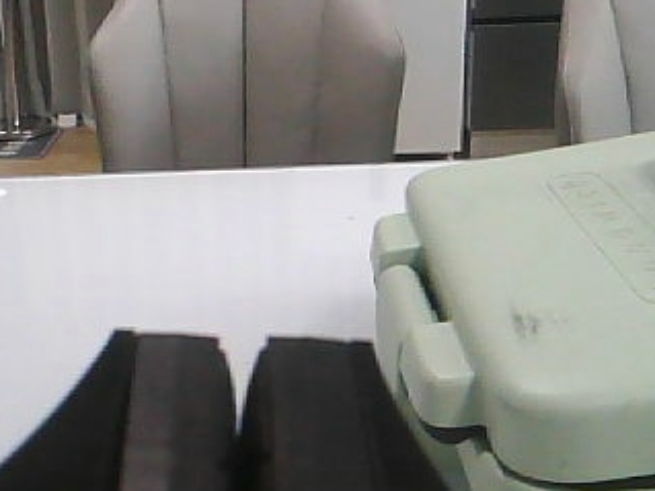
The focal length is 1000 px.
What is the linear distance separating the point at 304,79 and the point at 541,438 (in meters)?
1.28

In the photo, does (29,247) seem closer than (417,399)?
No

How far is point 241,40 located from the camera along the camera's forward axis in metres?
1.61

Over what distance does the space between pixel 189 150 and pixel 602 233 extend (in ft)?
4.04

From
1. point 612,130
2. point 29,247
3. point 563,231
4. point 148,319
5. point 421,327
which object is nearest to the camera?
point 421,327

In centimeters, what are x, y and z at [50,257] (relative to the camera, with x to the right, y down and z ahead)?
(-20.7, 1.0, 74.1)

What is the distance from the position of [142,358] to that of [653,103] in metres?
1.38

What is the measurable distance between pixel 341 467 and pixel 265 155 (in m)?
1.57

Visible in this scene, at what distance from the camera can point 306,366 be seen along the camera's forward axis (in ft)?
0.36

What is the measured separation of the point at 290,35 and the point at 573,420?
4.283 feet

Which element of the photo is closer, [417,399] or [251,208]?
[417,399]

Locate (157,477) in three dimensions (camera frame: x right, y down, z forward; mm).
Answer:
(-15, 20, 89)

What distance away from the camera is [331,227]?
0.80 meters

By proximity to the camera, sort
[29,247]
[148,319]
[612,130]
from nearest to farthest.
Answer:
[148,319] < [29,247] < [612,130]

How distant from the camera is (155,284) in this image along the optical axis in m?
0.70

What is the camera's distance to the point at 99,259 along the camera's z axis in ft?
2.42

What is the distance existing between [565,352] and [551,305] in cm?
3.4

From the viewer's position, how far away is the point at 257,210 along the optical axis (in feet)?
2.75

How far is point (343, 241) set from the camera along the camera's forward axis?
2.517ft

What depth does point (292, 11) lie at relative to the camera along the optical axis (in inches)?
62.52

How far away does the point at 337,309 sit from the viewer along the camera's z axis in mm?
656

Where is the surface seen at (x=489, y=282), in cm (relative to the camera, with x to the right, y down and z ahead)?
(6.8, 1.5, 43.7)

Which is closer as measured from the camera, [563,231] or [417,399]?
[417,399]
